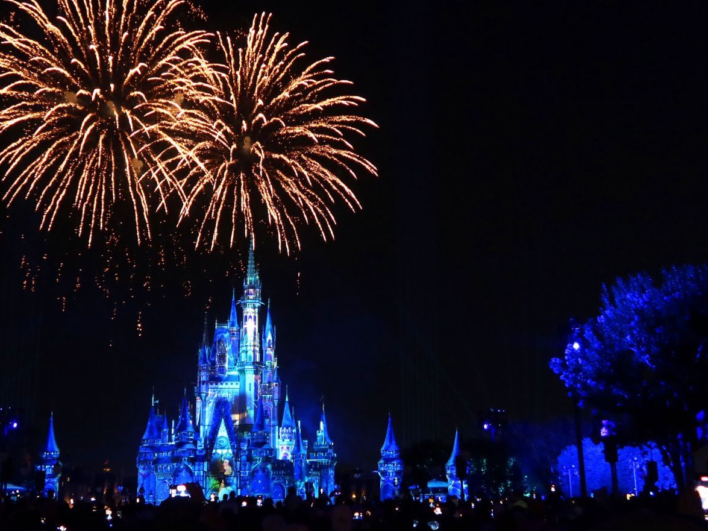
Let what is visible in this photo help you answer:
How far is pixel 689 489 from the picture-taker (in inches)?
496

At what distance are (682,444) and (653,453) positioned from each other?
116 ft

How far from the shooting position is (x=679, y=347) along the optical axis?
1513 inches

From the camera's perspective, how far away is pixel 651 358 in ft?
128

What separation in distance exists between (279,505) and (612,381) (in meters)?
22.7

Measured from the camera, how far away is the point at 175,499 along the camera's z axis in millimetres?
10109

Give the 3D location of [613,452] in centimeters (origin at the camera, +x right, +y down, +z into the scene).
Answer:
(923, 666, 3262)

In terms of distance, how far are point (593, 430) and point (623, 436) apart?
42.8 metres

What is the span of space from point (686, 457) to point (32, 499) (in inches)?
1065

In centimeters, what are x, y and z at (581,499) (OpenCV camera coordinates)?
(540, 558, 2172)

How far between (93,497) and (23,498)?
36311 mm

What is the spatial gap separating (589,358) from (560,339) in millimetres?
9632

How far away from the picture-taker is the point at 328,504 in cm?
2191

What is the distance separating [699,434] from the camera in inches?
1582

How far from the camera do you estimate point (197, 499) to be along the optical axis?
10.8 metres

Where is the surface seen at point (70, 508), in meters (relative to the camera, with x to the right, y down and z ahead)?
(-6.82, 5.84, 21.15)

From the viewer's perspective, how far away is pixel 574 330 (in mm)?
32703

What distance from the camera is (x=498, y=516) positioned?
13654 millimetres
